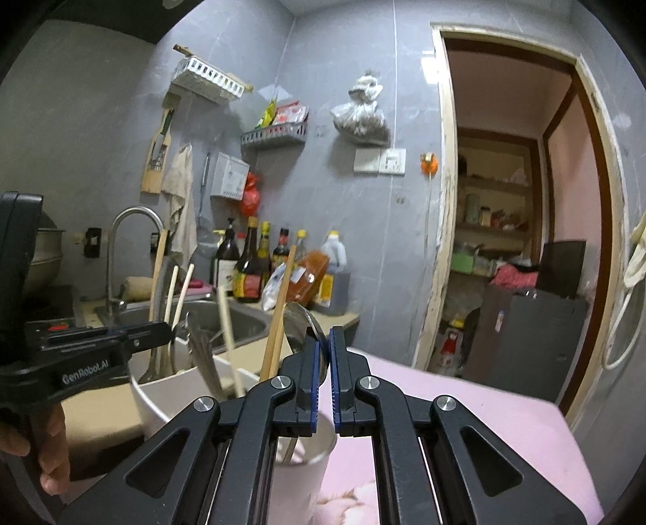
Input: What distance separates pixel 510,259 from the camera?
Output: 1.510 m
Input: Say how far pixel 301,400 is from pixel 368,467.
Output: 0.208 m
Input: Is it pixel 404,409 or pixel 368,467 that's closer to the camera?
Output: pixel 404,409
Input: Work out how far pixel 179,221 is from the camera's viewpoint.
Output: 0.677 m
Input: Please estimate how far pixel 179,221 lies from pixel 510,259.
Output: 2.088 m
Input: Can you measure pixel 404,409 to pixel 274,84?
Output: 1.312 m
